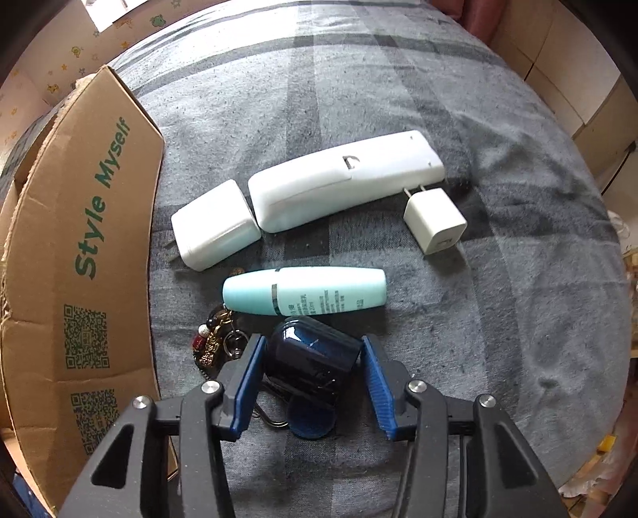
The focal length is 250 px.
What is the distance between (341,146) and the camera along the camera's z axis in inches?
6.03

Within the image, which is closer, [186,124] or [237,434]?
[237,434]

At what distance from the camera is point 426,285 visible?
132mm

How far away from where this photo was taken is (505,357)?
11.2cm

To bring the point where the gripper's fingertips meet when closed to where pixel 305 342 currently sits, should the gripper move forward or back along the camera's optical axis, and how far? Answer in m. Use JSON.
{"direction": "back", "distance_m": 0.026}

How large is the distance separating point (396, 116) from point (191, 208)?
0.585ft

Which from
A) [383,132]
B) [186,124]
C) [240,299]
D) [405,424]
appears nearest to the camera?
[405,424]

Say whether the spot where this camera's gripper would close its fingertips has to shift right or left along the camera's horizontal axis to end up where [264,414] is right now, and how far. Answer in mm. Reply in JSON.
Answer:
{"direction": "left", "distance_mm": 30}

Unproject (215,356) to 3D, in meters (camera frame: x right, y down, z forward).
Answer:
(-0.060, 0.048, 0.136)

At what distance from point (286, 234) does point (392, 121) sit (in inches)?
5.19

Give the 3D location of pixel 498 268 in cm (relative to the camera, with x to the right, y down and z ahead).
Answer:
(12.0, -0.5, 12.7)

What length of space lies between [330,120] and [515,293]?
0.19 meters

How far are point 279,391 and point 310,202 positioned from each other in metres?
0.11

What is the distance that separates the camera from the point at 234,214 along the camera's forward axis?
13.9cm

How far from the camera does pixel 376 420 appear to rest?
0.12 m

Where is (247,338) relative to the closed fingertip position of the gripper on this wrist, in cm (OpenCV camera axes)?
(-4.1, 0.0, 1.0)

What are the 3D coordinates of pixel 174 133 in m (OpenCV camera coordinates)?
(-0.145, -0.149, 0.193)

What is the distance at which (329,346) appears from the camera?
0.331 feet

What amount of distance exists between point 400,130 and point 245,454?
255 millimetres

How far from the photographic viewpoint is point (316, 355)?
0.325ft

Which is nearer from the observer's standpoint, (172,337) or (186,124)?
(172,337)

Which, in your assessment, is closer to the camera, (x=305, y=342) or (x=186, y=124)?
(x=305, y=342)

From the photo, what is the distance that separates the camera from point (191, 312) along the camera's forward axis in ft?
0.48

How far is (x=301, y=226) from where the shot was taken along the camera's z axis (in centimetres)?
15.3

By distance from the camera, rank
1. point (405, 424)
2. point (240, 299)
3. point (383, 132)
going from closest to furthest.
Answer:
point (405, 424)
point (240, 299)
point (383, 132)

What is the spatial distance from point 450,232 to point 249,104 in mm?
210

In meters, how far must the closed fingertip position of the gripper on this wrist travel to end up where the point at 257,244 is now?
0.07
